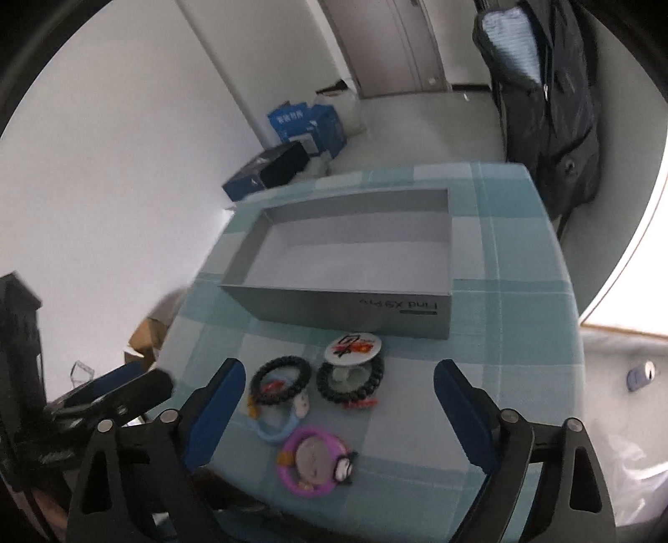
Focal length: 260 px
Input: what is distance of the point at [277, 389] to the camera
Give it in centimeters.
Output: Roughly 18.5 cm.
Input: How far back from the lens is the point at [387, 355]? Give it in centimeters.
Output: That's 18.9 cm.
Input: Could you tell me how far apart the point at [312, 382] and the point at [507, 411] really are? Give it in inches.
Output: The distance is about 6.2 in.
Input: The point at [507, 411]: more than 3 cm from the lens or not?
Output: Yes.
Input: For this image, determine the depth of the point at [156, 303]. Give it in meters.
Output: Looks like 0.847 m.
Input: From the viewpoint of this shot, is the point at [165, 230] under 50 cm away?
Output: No.
